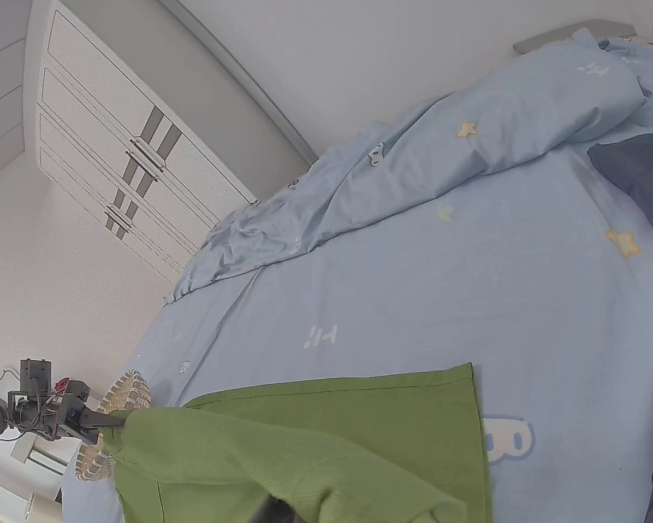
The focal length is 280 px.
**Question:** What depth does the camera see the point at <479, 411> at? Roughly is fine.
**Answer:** The point at <479, 411> lies at roughly 17 cm from the camera.

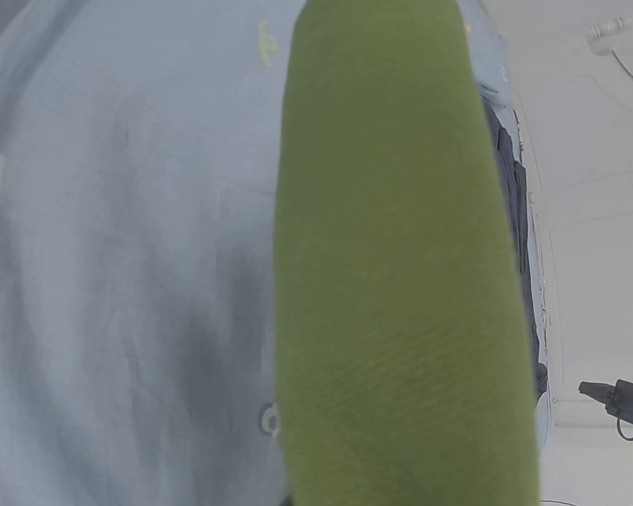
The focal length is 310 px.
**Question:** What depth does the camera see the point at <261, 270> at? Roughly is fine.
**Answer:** The point at <261, 270> lies at roughly 20 cm from the camera.

